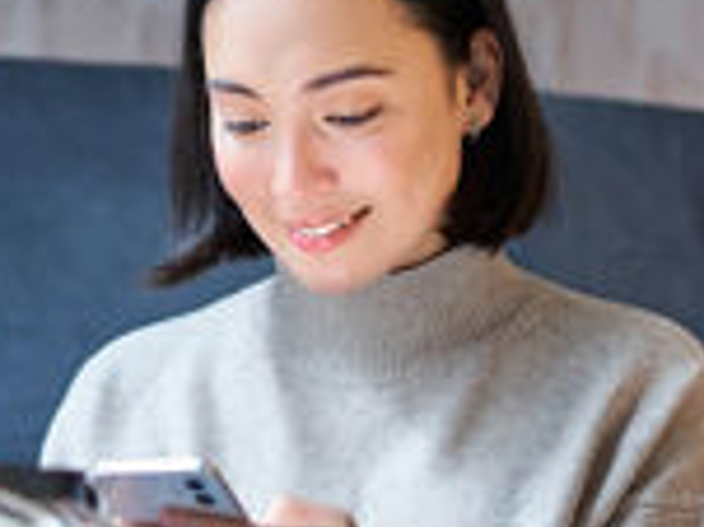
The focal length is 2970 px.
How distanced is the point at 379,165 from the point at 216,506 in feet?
1.26

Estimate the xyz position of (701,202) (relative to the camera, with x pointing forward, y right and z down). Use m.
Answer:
(2.47, 0.29, -0.05)

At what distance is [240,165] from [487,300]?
0.15 meters

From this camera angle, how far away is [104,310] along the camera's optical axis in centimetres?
237

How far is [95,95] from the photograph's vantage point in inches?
96.4

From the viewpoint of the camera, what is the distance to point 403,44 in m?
1.45

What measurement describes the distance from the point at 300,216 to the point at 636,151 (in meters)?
1.06

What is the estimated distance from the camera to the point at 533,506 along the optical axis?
4.63 feet

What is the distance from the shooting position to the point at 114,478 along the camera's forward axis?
3.57 feet

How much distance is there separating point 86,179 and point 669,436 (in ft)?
3.50

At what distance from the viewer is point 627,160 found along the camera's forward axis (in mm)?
2462

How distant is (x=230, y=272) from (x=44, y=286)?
0.47 ft

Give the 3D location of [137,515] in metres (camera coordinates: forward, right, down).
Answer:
(1.08, -0.08, 0.09)

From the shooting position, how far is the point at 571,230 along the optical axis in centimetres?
243

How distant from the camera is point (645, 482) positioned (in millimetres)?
1407

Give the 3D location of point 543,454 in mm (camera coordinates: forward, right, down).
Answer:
(1433, 91, 92)

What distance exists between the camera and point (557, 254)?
2426 millimetres
